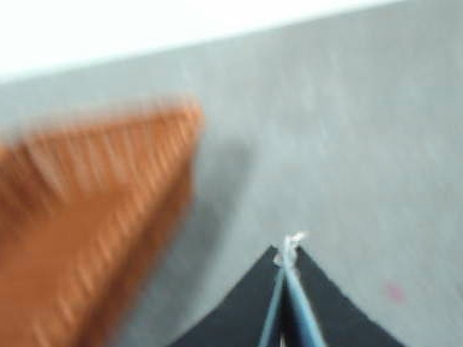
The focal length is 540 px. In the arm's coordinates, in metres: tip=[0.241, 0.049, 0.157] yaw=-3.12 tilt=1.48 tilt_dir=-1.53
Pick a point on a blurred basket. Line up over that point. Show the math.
Blurred basket: pixel (55, 215)
Where the gripper would land: below the image
Gap right in the image ≈ -0.241 m
Gap up in the image ≈ 0.289 m
Image right, in the arm's axes = (cos(yaw), sin(yaw)) = (cos(-3.12), sin(-3.12)) = (-1.000, -0.022)
Image up, in the arm's axes = (-sin(yaw), cos(yaw)) = (0.022, -1.000)
Move = gap right × image right + gap up × image up = -0.241 × (-1.000, -0.022) + 0.289 × (0.022, -1.000) = (0.247, -0.284) m
Goal = tip + move = (0.241, 0.049) + (0.247, -0.284) = (0.488, -0.235) m
Distance to move = √(0.247² + (-0.284)²) = 0.376 m
Lined up already (within 0.02 m)? 0.376 ≥ 0.02, so no
